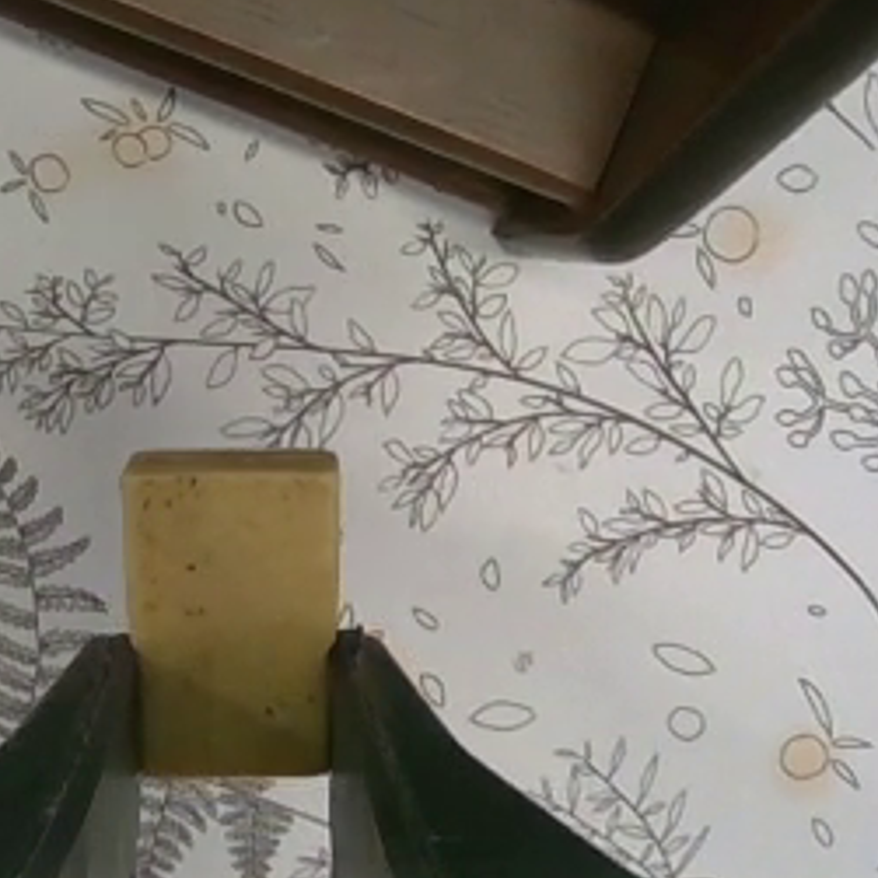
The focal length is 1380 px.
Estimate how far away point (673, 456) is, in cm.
22.4
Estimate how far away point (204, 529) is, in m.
0.14
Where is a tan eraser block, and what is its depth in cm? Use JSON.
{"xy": [229, 529], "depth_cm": 13.8}
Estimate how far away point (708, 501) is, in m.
0.23
